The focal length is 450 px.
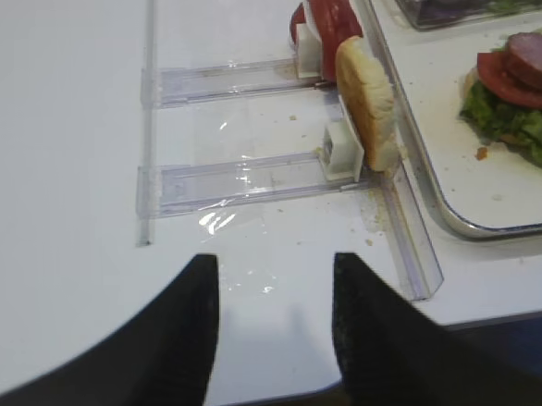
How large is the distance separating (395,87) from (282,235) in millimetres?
163

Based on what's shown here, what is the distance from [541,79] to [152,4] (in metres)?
0.345

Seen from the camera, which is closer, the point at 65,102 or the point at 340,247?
the point at 340,247

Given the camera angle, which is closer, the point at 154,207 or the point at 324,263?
the point at 324,263

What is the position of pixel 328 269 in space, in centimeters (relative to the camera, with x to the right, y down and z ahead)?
(3.7, 4.3, 29.4)

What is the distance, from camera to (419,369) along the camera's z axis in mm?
66

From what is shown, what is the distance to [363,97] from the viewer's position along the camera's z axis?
0.857 feet

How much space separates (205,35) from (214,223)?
195 millimetres

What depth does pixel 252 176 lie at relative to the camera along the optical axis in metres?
0.332

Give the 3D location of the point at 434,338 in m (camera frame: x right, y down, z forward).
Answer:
(0.027, 0.022, 0.077)

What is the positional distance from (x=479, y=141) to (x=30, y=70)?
1.233ft

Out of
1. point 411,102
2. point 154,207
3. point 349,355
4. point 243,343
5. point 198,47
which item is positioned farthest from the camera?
point 198,47

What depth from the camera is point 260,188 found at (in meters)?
0.326

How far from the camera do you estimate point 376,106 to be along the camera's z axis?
10.10 inches

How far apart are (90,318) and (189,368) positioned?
22.0 centimetres

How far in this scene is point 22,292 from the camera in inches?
11.49

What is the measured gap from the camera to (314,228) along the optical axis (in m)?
0.308

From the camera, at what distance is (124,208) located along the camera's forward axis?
320 mm

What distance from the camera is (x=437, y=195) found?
30.3 centimetres

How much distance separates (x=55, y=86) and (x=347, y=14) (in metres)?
0.248

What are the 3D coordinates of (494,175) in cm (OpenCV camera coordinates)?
(15.9, -2.0, 32.4)

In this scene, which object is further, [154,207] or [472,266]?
[154,207]

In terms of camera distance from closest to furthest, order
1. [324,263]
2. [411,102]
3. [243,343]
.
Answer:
[243,343] < [324,263] < [411,102]
